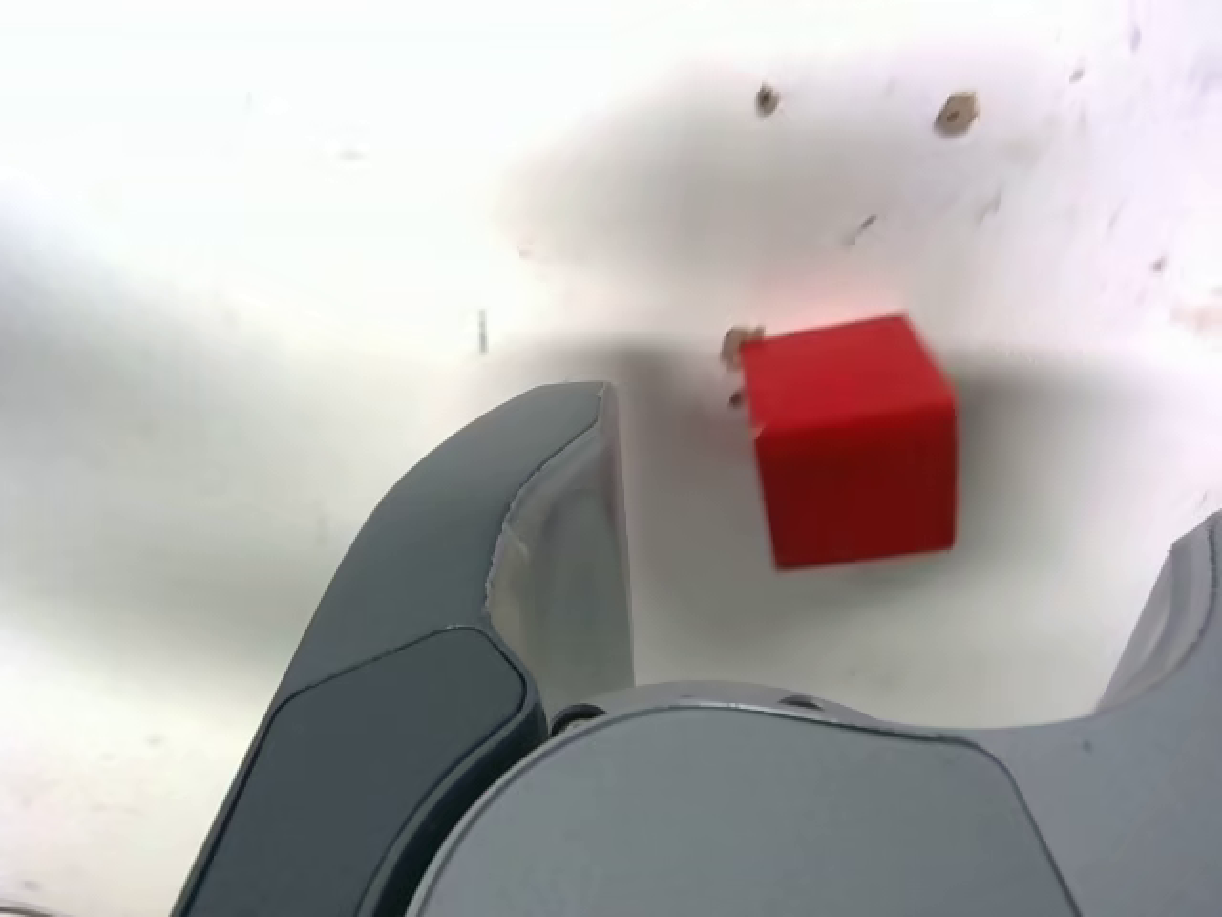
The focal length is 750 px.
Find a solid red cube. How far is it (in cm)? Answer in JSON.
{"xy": [850, 402], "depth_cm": 15.0}
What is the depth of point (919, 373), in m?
0.153
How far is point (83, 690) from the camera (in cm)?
28.1
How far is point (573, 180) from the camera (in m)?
0.161
